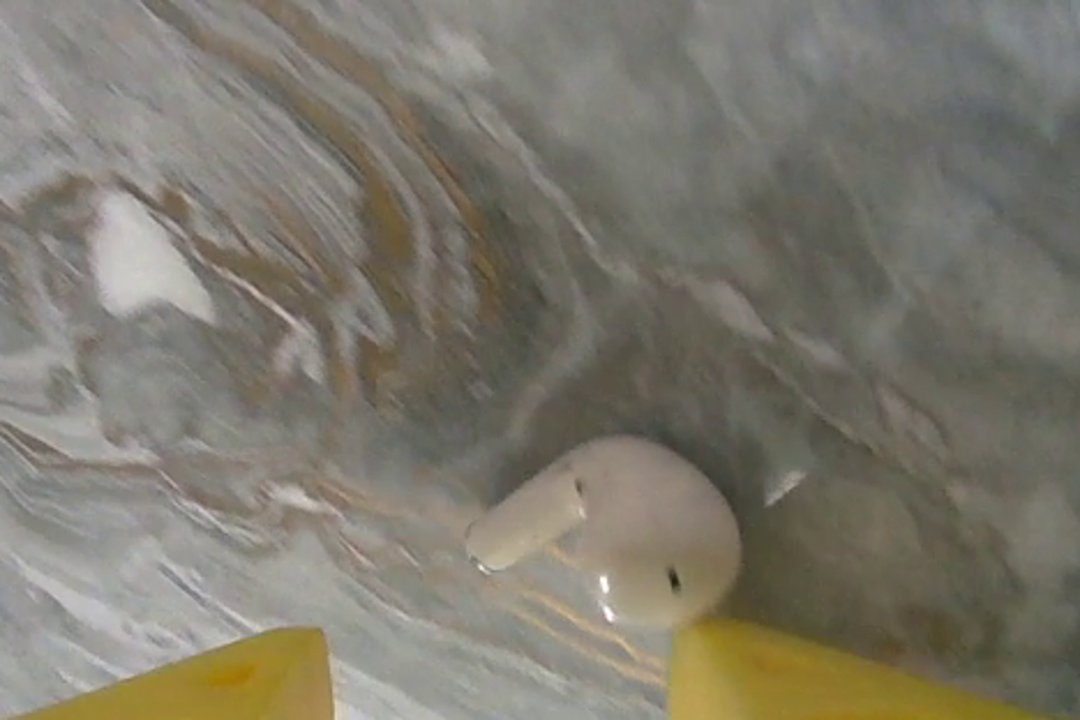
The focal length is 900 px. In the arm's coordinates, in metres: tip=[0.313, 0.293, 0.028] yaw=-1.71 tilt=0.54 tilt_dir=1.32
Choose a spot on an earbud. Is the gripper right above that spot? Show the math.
Earbud: at (658, 548)
Where the gripper would land: (556, 595)
Gap right in the picture ≈ 0.015 m
Gap up in the picture ≈ 0.020 m
Picture right, in the arm's axes = (cos(yaw), sin(yaw)) = (cos(-1.71), sin(-1.71)) = (-0.139, -0.990)
Picture up, in the arm's axes = (-sin(yaw), cos(yaw)) = (0.990, -0.139)
Move = gap right × picture right + gap up × picture up = 0.015 × (-0.139, -0.990) + 0.020 × (0.990, -0.139) = (0.018, -0.018) m
Goal = tip + move = (0.313, 0.293) + (0.018, -0.018) = (0.331, 0.275) m
Distance to move = √(0.018² + (-0.018)²) = 0.025 m
Lined up (within 0.02 m)? 0.025 ≥ 0.02, so no
